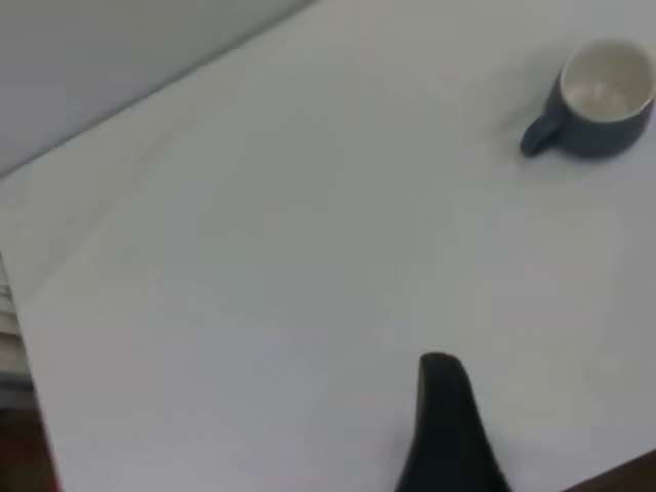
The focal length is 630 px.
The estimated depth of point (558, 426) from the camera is 22.2 in.
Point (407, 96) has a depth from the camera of 26.3 in.
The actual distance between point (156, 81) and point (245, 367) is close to 13.8 in.
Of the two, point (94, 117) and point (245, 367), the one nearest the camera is point (245, 367).
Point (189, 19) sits 26.5 in from the camera.
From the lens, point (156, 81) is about 29.0 in away.
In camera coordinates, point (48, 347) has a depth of 27.5 in.
